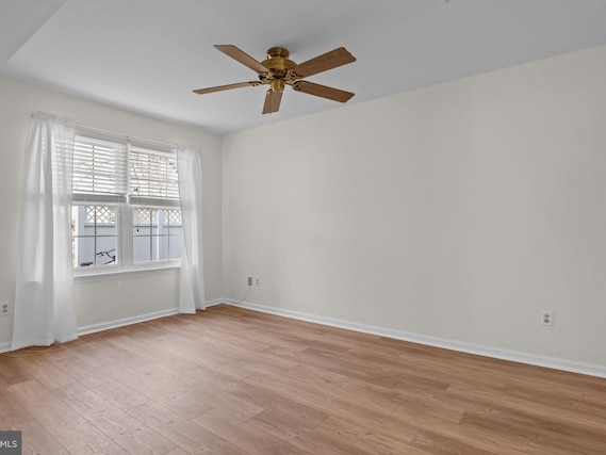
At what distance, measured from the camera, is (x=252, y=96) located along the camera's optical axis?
362cm

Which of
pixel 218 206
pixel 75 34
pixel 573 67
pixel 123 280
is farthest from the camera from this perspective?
pixel 218 206

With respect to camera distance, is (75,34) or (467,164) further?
(467,164)

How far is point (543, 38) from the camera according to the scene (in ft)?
8.57

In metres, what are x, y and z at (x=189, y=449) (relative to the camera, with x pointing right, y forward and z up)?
(-0.58, 1.74, -1.13)

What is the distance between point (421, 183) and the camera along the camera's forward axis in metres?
3.51

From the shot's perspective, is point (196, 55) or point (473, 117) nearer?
point (196, 55)

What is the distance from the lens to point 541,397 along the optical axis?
2.37 m

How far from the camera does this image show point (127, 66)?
2.88 m

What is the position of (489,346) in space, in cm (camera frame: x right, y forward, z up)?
(165, 315, -106)

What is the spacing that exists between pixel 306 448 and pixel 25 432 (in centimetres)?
155

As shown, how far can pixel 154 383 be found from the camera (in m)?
2.50

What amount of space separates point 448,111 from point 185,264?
3536mm

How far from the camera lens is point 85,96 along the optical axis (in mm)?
3532

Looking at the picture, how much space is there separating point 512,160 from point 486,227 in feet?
2.01

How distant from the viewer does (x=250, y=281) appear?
4863 millimetres

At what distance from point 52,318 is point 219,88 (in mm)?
2691

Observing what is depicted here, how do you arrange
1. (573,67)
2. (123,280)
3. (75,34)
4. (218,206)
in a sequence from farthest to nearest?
1. (218,206)
2. (123,280)
3. (573,67)
4. (75,34)

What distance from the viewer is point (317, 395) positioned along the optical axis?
2.35 m

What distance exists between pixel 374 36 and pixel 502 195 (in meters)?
1.75

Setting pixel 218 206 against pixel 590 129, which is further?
pixel 218 206

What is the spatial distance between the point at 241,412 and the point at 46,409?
3.96 ft

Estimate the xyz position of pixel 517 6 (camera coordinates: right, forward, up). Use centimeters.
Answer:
(134, 222, 138)
